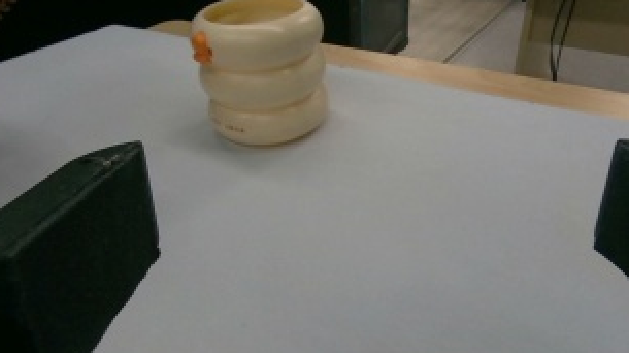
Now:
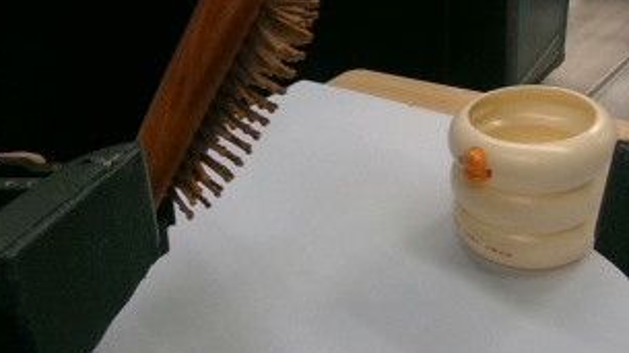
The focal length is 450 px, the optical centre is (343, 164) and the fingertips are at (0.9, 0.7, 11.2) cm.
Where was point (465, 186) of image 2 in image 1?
[204, 74]
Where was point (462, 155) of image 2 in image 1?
[192, 40]
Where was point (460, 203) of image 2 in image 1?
[211, 98]
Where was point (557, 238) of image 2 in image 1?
[280, 113]
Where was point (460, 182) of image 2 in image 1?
[202, 73]
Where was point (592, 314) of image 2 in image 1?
[303, 169]
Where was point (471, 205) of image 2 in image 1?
[212, 93]
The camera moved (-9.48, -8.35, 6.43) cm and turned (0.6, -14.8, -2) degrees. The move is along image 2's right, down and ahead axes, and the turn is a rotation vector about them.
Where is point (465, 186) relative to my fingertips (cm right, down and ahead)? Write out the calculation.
Match in image 1: (204, 74)
Lens distortion: small
Corrected for the turn = (204, 74) rotated by (-0.6, 14.8, 2) degrees = (327, 80)
Shift in x = 327 − 465 = -138 px
Pixels from centre = 327 − 343 = -16 px
Depth = (focal length × move right − pixels from centre × move ahead) / shift = (450 × (-9.48) − (-16) × 6.43) / (-138) = (-4266 − (-102.88)) / (-138) = -4163.12 / (-138) = 30.2 cm
Right of the camera = (x − centre x) × depth / focal length = (465 − 343) × 30.2 / 450 = 8.2 cm
Down from the camera = (y − centre y) × depth / focal length = (186 − 164) × 30.2 / 450 = 1.5 cm
Offset = (right, down, depth) − fingertips = (8.2, 1.5, 30.2) − (0.9, 0.7, 11.2) = (7.3, 0.8, 19.0) cm
Would closing now pinch that exact spot? no
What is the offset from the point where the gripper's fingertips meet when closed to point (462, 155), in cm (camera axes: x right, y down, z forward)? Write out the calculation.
Match in image 1: (192, 40)
Lens distortion: small
Corrected for the turn = (192, 40) rotated by (-0.6, 14.8, 2) degrees = (318, 48)
Shift in x = 318 − 462 = -144 px
Pixels from centre = 318 − 343 = -25 px
Depth = (focal length × move right − pixels from centre × move ahead) / shift = (450 × (-9.48) − (-25) × 6.43) / (-144) = (-4266 − (-160.75)) / (-144) = -4105.25 / (-144) = 28.5 cm
Right of the camera = (x − centre x) × depth / focal length = (462 − 343) × 28.5 / 450 = 7.5 cm
Down from the camera = (y − centre y) × depth / focal length = (155 − 164) × 28.5 / 450 = -0.6 cm
Offset = (right, down, depth) − fingertips = (7.5, -0.6, 28.5) − (0.9, 0.7, 11.2) = (6.6, -1.3, 17.3) cm
Would closing now pinch that exact spot? no
